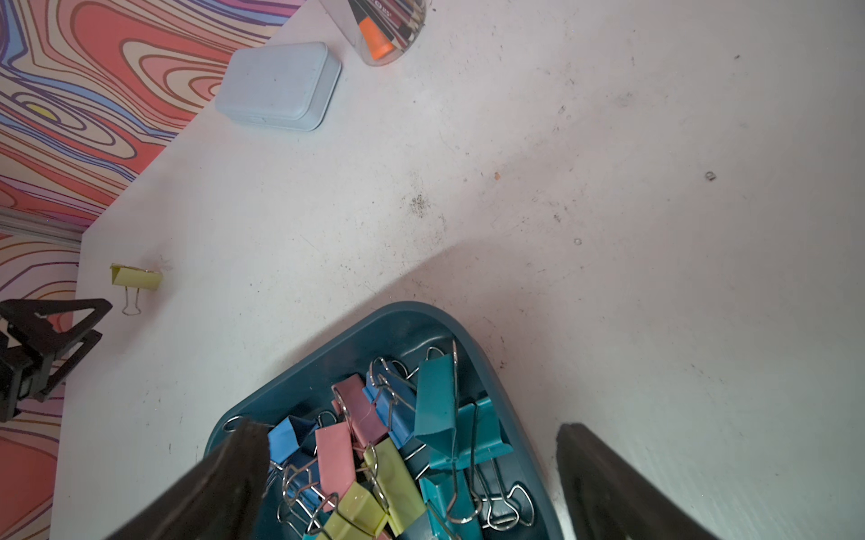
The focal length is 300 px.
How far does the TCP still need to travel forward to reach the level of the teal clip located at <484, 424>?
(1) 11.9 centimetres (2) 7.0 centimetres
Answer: (2)
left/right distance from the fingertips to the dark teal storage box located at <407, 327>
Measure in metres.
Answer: Left by 0.010 metres
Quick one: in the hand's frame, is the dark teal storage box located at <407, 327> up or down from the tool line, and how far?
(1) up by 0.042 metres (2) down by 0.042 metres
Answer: (2)
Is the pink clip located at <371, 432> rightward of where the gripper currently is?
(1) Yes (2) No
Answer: (2)
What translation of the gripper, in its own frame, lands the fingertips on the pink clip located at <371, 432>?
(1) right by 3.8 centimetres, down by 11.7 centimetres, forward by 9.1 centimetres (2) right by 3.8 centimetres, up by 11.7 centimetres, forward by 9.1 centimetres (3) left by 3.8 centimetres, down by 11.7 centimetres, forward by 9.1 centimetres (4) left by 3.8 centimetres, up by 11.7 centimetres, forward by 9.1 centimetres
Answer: (3)
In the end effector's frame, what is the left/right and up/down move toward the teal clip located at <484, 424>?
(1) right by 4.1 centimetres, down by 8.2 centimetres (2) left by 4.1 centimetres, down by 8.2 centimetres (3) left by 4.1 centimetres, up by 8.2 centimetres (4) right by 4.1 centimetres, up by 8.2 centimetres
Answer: (1)
